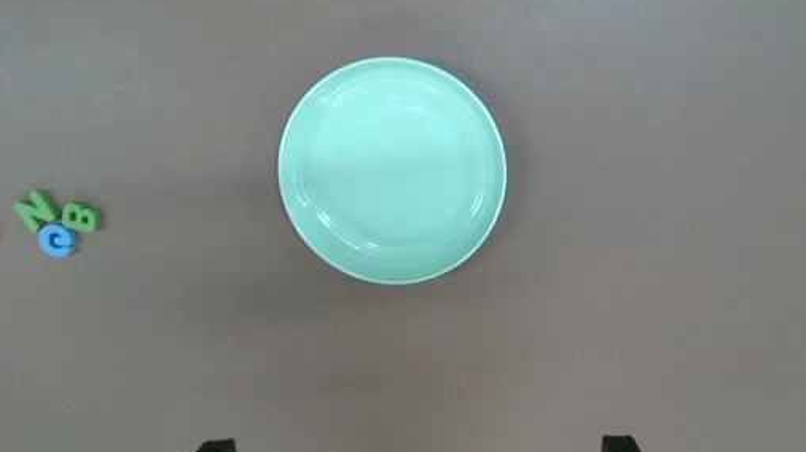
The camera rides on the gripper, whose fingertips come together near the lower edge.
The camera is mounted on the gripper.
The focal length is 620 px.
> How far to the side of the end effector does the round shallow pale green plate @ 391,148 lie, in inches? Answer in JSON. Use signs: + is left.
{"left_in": 1.9}
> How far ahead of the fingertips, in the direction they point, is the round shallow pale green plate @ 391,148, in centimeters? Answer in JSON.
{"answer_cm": 39.9}
